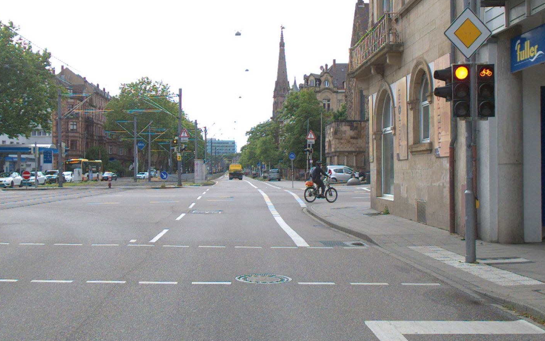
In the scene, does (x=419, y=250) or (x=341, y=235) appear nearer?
(x=419, y=250)

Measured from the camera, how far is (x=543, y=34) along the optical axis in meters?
11.1

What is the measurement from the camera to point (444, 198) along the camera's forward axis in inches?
573

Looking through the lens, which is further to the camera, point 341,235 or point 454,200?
point 341,235

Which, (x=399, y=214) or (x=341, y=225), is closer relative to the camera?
(x=341, y=225)

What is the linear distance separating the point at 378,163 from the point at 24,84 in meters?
66.3

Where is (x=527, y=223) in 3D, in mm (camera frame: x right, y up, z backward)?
(5033, -1008, -12506)

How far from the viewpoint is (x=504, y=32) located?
1236 centimetres

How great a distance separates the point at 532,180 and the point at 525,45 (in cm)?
255

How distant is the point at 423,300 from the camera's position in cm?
729

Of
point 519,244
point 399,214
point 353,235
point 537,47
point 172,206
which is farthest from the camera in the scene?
point 172,206

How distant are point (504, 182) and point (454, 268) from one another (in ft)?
11.8

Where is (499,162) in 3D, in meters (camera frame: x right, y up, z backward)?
(4.49, 0.16, -12.51)

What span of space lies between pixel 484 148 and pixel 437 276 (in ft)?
16.1

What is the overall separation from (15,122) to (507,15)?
7114 centimetres

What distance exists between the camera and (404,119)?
17.8 metres

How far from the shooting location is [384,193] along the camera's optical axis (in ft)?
69.5

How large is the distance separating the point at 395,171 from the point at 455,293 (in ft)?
37.1

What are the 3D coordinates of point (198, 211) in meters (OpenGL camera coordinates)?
(-2.67, -1.41, -22.30)

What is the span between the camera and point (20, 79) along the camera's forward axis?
71.9 m

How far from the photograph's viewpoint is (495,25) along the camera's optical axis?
12.3m

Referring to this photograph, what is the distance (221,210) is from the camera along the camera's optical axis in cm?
2344

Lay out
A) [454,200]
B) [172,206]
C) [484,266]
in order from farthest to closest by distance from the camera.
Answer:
1. [172,206]
2. [454,200]
3. [484,266]
